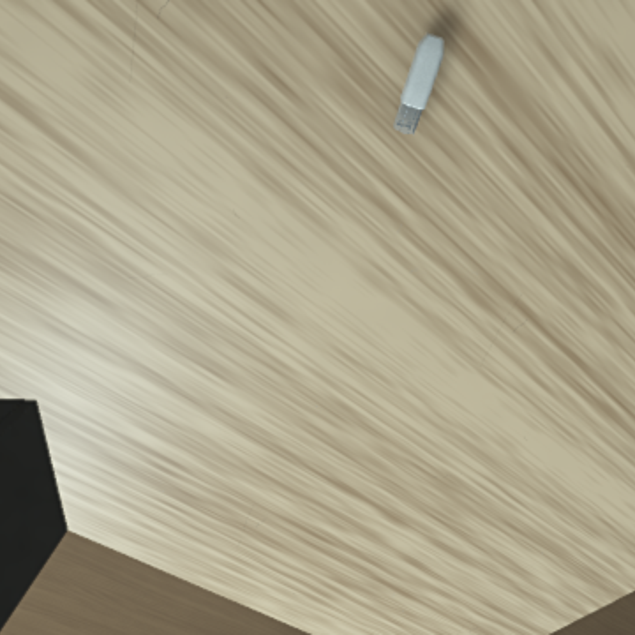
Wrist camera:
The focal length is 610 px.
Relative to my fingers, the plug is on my right.
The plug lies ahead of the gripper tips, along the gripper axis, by 27.2 cm.
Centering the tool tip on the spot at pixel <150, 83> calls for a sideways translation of 11.8 cm to the left.
